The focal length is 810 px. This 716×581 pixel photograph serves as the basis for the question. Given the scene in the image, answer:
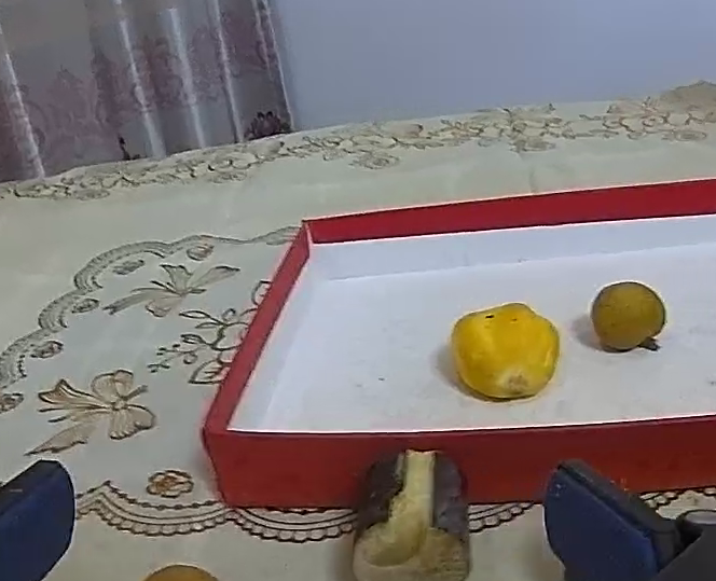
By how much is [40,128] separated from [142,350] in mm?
782

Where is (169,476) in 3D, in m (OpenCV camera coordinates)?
(-0.071, 0.072, 0.298)

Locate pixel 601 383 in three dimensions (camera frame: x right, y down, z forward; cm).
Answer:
(9.6, 3.7, 30.9)

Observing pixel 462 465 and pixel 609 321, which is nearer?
pixel 462 465

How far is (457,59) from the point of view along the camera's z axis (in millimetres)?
1309

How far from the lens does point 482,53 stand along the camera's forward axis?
1.288m

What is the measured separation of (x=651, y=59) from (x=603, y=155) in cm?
74.0

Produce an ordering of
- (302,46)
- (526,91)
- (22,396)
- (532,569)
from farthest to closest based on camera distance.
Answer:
(302,46) → (526,91) → (22,396) → (532,569)

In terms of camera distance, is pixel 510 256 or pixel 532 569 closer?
pixel 532 569

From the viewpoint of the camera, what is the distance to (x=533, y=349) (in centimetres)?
30.6

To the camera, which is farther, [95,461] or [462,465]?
[95,461]

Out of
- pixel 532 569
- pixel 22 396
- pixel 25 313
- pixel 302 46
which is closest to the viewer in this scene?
pixel 532 569

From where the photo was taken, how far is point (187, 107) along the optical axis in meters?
1.340

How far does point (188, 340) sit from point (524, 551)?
0.713 ft

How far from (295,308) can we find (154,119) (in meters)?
1.001

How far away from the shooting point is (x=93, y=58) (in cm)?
112.7

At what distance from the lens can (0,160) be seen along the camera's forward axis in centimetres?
104.4

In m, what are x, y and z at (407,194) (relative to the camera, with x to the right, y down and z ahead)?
(0.033, -0.064, 0.541)

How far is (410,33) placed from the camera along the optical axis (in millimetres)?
1320

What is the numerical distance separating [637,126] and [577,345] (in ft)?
1.113

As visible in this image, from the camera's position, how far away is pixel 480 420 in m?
0.301

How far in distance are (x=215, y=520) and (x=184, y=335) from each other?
14.7 centimetres

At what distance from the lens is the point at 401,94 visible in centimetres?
137.6
